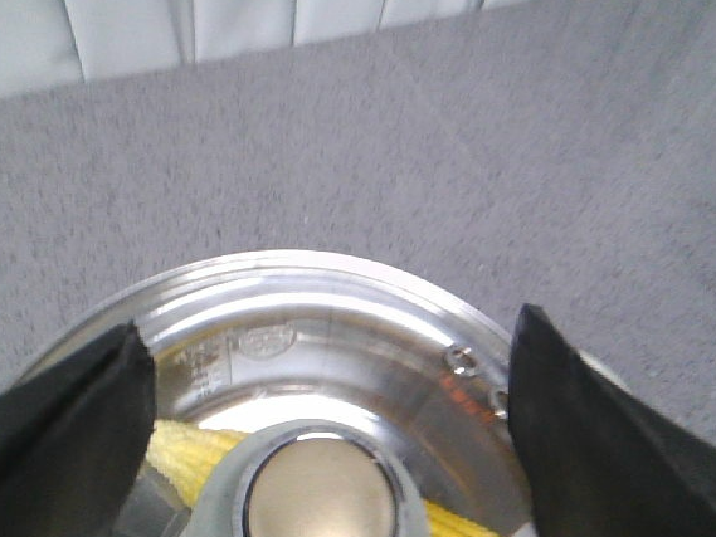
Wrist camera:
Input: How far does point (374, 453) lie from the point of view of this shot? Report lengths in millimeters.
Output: 169 mm.
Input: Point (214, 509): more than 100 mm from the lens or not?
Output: Yes.
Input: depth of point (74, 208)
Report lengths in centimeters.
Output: 44 cm.
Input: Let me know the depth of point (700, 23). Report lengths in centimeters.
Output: 71 cm.
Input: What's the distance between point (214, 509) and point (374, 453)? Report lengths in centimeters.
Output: 5 cm.
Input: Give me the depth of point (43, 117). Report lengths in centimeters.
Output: 49 cm.
